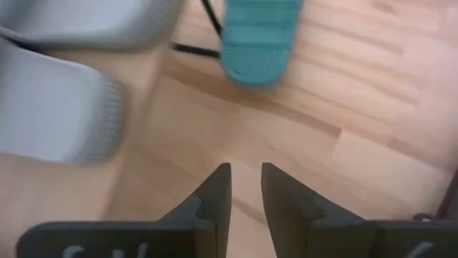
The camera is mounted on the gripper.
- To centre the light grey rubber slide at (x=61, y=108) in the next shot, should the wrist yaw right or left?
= left
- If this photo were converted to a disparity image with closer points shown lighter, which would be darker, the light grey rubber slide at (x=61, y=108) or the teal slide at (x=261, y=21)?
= the teal slide
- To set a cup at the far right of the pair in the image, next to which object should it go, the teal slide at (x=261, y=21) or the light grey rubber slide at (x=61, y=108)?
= the teal slide
